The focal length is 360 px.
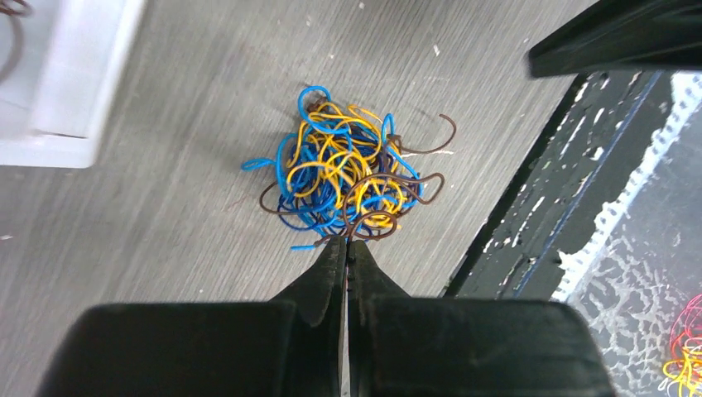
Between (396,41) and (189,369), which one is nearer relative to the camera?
(189,369)

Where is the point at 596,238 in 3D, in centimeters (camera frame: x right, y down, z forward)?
(23.4, 3.6, 33.7)

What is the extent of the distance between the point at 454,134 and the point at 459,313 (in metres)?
0.244

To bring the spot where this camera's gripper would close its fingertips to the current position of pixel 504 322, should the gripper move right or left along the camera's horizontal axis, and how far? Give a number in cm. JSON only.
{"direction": "right", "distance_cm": 1.7}

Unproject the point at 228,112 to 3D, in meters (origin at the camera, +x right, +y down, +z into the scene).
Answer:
(-0.072, -0.052, 0.211)

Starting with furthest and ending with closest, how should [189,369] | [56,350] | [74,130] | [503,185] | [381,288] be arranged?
[503,185], [56,350], [74,130], [381,288], [189,369]

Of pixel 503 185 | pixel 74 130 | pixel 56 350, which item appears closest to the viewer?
pixel 74 130

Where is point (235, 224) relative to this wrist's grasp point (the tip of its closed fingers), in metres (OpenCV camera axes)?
(-0.073, -0.002, 0.084)

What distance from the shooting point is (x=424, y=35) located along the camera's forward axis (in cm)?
23.1

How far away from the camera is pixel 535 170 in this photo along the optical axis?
0.295m

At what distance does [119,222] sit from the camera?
0.212 m

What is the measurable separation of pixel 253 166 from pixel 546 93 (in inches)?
8.88

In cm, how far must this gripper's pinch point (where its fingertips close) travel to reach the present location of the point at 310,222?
9.6

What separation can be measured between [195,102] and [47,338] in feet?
0.573

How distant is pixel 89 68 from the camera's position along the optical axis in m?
0.154

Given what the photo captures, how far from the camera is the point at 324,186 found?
8.74 inches

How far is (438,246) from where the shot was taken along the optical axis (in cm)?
28.9

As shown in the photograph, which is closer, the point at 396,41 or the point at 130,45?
the point at 130,45

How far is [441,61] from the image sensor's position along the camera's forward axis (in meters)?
0.240

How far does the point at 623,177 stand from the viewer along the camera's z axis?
0.323 m

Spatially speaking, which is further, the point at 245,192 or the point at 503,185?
the point at 503,185

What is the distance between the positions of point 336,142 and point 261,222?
7.3 cm

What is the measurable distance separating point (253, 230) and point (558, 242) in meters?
0.269

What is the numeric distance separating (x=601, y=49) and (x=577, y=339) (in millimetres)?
110

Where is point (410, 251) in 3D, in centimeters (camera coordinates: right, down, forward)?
(4.7, 4.0, 28.2)

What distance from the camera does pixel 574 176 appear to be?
1.009 feet

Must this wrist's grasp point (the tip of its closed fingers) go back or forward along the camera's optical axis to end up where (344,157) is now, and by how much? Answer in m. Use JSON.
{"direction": "forward", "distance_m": 0.066}
